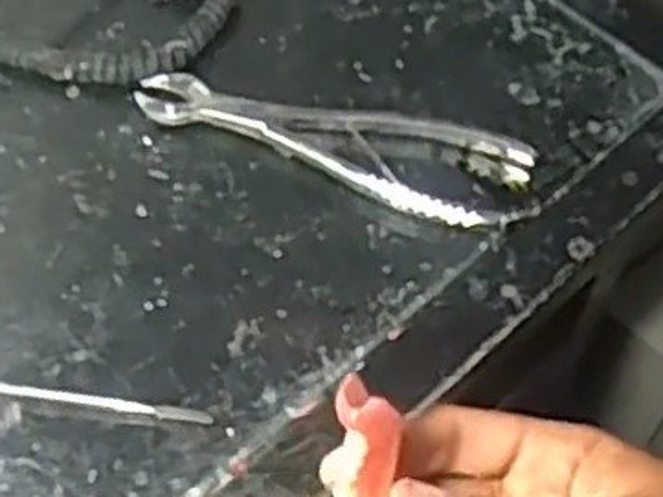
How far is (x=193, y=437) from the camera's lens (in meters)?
0.440

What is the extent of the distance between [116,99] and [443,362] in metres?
0.211

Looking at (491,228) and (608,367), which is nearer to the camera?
(491,228)

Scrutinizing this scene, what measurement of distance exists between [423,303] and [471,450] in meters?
0.139

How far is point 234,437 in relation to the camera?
17.33 inches

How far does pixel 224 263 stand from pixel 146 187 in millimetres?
58

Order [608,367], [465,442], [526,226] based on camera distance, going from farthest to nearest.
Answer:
[608,367] → [526,226] → [465,442]

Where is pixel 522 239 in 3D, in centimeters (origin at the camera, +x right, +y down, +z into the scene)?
(8.9, -0.4, 49.2)

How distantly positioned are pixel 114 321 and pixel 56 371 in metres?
0.033

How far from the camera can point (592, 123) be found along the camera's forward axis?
1.731ft

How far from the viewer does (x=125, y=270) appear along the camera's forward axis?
1.578 feet

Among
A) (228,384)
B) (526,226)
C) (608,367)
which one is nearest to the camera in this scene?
(228,384)

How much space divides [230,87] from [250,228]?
87 millimetres

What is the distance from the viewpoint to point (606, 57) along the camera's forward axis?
0.551 metres

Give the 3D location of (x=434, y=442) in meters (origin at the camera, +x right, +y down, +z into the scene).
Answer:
(0.033, 0.063, 0.341)

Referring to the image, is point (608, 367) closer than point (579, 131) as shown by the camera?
No

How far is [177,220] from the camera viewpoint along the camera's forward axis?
0.495m

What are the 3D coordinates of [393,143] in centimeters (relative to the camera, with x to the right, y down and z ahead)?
(3.1, -5.2, 52.4)

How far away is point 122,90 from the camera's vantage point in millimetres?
529

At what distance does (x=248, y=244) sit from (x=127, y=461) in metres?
0.115

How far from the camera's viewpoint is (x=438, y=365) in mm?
459

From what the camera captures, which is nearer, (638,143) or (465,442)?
(465,442)

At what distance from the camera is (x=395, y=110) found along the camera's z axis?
1.707 ft
